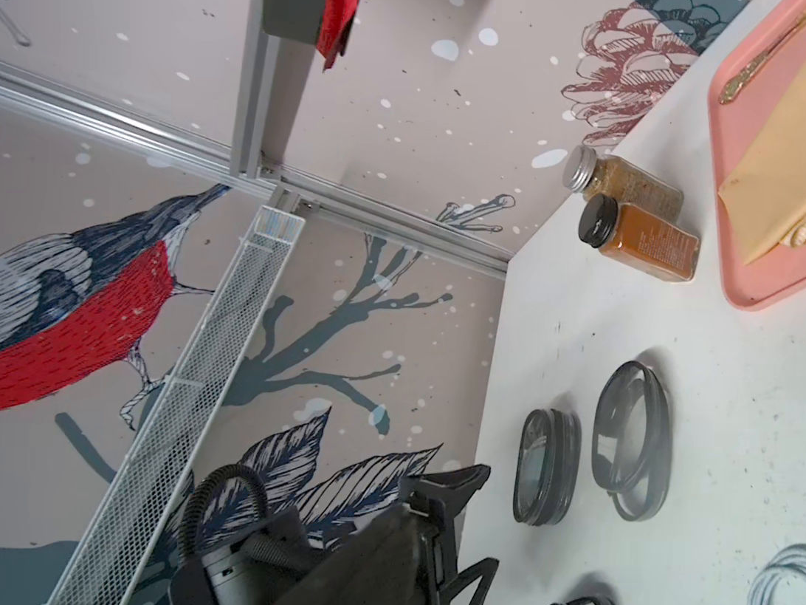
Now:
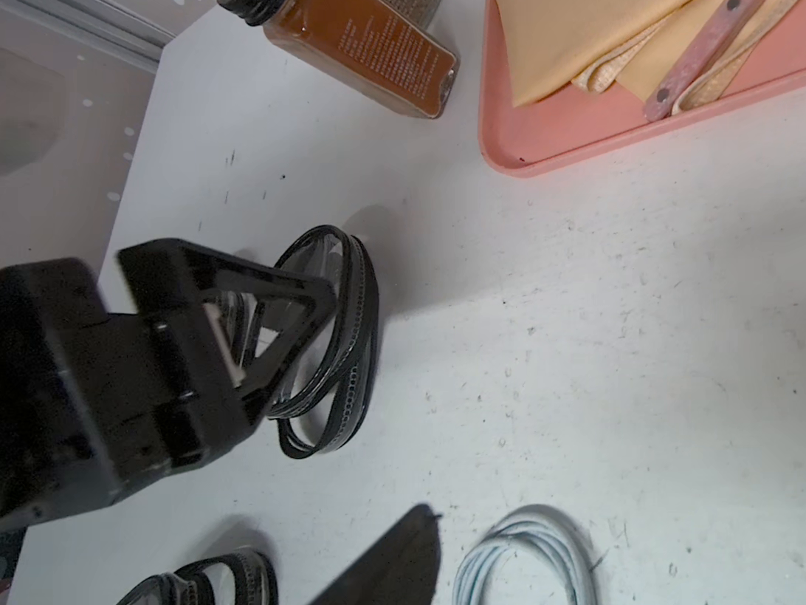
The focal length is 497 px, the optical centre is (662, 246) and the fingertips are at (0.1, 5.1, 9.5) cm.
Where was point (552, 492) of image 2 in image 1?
out of view
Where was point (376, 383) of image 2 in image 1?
[672, 466]
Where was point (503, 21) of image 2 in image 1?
[728, 210]
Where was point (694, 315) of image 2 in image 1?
out of view
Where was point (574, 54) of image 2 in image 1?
[779, 224]
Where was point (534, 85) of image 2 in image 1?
[755, 248]
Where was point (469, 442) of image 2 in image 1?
[743, 502]
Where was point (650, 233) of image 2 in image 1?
out of view
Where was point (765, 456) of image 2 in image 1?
out of view
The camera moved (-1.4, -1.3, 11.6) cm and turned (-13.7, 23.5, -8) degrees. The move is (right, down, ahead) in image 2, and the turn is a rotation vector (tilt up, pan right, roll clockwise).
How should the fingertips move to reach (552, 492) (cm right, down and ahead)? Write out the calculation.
Match in image 1: out of view, so can't triangulate
Estimated depth ≈ 21.0 cm
Right of the camera ≈ -4.7 cm
Down from the camera ≈ 9.7 cm
From the fingertips = (right, down, depth) - fingertips = (-4.7, 9.7, 21.0) - (0.1, 5.1, 9.5) = (-4.8, 4.6, 11.5) cm
Between the fingers? no
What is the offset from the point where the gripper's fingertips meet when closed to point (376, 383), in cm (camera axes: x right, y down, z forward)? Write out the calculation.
Match in image 1: (672, 466)
Lens distortion: small
Without the rotation = (672, 466) rotated by (13.7, -23.5, 8) degrees = (441, 332)
Shift in x = 441 - 376 = 65 px
Pixels from centre = 441 - 662 = -221 px
Depth = (focal length * move right - pixels from centre * move ahead) / shift = (497 * (-1.4) - (-221) * 11.6) / 65 = (-695.8 - (-2563.6)) / 65 = 1867.8 / 65 = 28.7 cm
Right of the camera ≈ -16.6 cm
Down from the camera ≈ 7.3 cm
From the fingertips = (right, down, depth) - fingertips = (-16.6, 7.3, 28.7) - (0.1, 5.1, 9.5) = (-16.7, 2.2, 19.2) cm
Between the fingers? no
